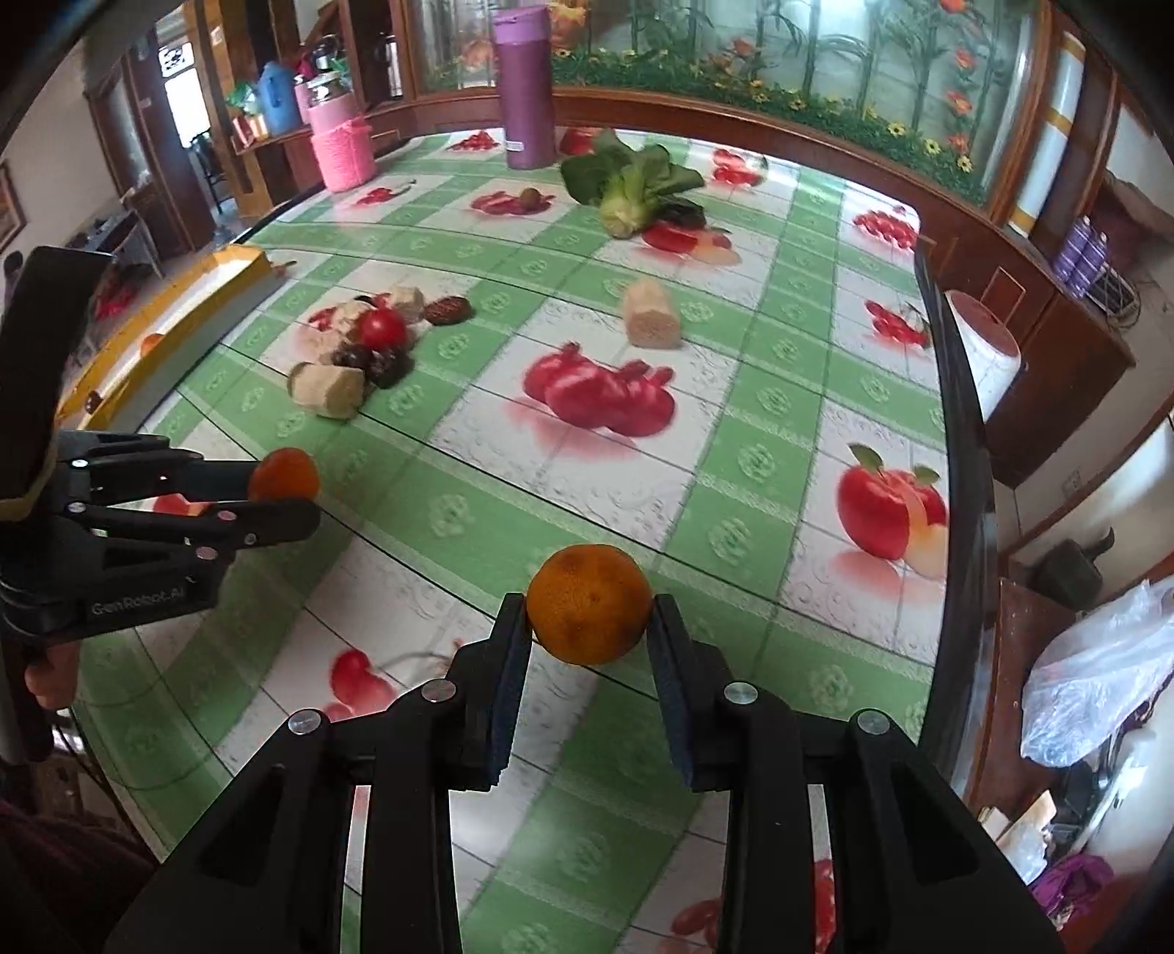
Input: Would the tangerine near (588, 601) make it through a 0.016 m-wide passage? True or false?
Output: False
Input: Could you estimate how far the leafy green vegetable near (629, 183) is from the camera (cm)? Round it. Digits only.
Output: 32
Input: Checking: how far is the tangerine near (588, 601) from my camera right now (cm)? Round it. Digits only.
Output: 10
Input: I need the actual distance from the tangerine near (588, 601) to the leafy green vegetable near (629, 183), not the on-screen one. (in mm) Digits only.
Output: 363
